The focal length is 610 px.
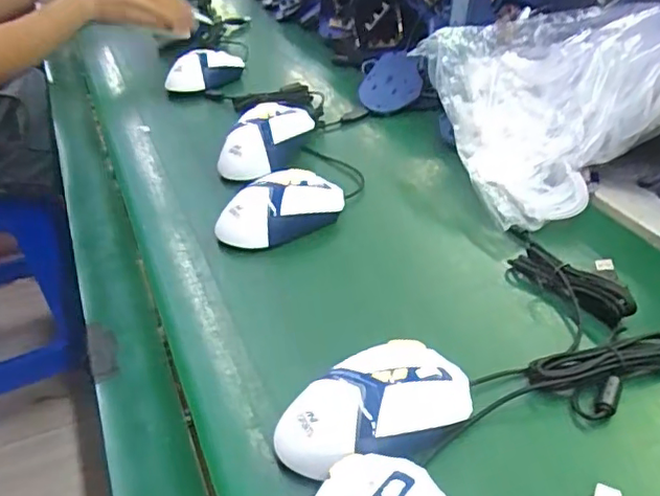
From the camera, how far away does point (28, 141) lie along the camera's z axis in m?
1.088

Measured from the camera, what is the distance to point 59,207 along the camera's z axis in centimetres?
112.2

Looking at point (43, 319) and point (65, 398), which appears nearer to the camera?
point (65, 398)

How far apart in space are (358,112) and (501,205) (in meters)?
0.292

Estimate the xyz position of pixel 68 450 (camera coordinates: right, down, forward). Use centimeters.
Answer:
(-56.5, 43.7, 129.2)

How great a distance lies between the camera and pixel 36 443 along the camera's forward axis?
1325 mm

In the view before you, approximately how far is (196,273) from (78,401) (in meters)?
1.021

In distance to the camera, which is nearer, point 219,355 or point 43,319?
point 219,355

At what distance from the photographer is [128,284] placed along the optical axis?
0.517 m

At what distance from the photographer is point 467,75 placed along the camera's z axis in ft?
2.249

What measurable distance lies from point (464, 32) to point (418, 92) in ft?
0.393

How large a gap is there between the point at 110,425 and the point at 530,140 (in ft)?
1.553

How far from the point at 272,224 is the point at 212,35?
722mm

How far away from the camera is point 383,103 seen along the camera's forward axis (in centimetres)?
82.5

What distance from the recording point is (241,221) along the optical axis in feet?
1.792

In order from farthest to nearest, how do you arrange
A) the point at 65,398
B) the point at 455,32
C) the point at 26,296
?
the point at 26,296
the point at 65,398
the point at 455,32

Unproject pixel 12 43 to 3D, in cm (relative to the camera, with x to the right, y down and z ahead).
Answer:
(-53.3, -34.3, 101.8)

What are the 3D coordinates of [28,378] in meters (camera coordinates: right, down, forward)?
(-0.659, 0.285, 1.312)

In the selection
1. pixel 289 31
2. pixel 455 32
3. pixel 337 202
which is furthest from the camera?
pixel 289 31

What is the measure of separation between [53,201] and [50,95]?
188 millimetres

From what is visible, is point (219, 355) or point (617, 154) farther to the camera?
point (617, 154)

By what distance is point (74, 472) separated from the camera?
49.18 inches

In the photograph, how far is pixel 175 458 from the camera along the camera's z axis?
36.4 cm
